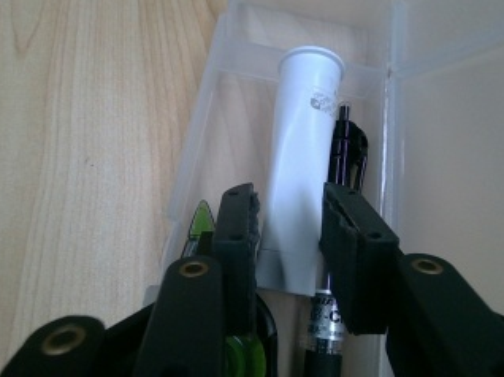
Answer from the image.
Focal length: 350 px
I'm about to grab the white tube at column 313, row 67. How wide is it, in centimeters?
1.8 centimeters wide.
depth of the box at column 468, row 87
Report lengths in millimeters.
148 millimeters or so.
